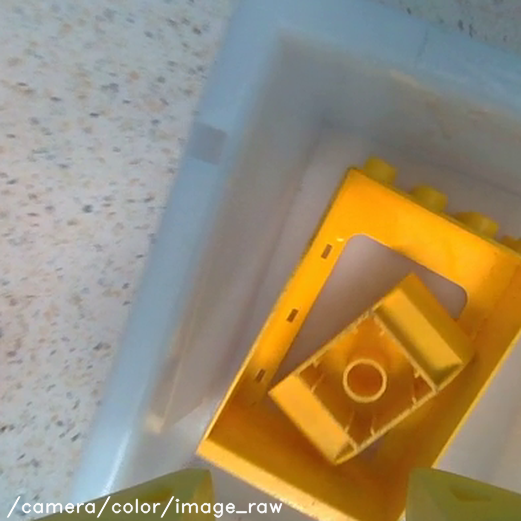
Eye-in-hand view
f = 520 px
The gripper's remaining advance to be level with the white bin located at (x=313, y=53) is 44 millimeters.
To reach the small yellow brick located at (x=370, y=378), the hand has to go right.
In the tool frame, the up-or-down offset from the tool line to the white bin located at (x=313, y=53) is 71 millimeters up.
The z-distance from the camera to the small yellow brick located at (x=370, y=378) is 161 millimeters.
